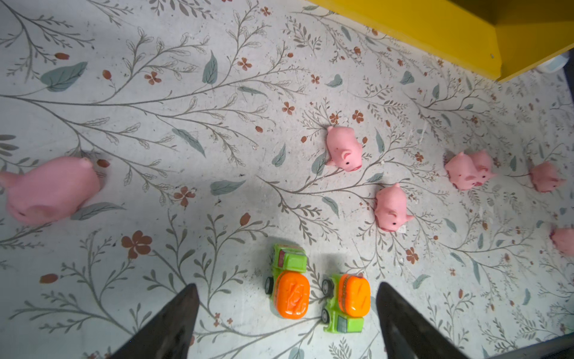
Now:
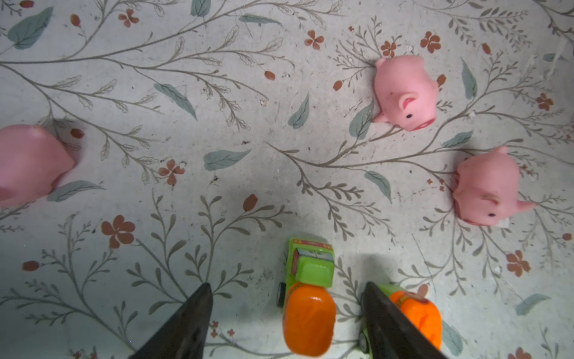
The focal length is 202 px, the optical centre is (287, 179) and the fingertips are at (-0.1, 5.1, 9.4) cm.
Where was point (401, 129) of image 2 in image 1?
[343, 170]
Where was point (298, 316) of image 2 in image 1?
[286, 291]
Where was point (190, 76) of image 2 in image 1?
[201, 125]
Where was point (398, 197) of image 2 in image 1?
[342, 214]
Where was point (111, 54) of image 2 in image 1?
[136, 103]
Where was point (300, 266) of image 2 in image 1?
[286, 259]
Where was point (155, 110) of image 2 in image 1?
[172, 148]
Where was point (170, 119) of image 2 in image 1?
[184, 156]
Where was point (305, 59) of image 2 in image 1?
[282, 120]
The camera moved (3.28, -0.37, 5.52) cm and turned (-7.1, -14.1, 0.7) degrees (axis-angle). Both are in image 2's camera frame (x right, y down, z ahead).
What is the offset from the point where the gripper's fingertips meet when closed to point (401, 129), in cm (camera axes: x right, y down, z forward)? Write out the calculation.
Same point in image 1: (343, 170)
Lens distortion: small, but non-square pixels can throw off triangulation
Depth ≈ 14.9 cm
Right of the camera ≈ 8.5 cm
Down from the camera ≈ -3.4 cm
From the fingertips = (right, down, depth) - fingertips = (8.5, -3.4, 14.9) - (-0.1, 5.1, 9.4) = (8.6, -8.5, 5.5) cm
Between the fingers? no
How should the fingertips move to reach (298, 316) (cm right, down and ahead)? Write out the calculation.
Same point in image 1: (286, 291)
Lens distortion: small
Corrected for the turn = (286, 291) rotated by (7.1, 14.1, -0.7) degrees = (336, 263)
Parallax in y = 263 - 316 = -53 px
Pixels from centre = 263 - 179 = 84 px
Depth = (focal length × move down - pixels from centre × move ahead) / parallax = (202 × (-0.37) - 84 × 5.52) / (-53) = (-74.74 - 463.68) / (-53) = -538.42 / (-53) = 10.2 cm
Right of the camera ≈ 0.5 cm
Down from the camera ≈ 6.5 cm
From the fingertips = (right, down, depth) - fingertips = (0.5, 6.5, 10.2) - (-0.1, 5.1, 9.4) = (0.6, 1.4, 0.8) cm
Between the fingers? maybe
